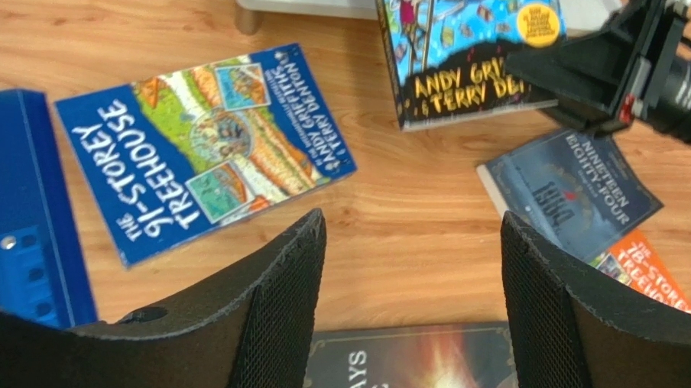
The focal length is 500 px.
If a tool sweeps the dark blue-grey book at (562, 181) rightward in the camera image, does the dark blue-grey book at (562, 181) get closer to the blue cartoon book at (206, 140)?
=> No.
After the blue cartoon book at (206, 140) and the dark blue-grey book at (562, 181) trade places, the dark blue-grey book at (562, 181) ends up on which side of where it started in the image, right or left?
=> Left.
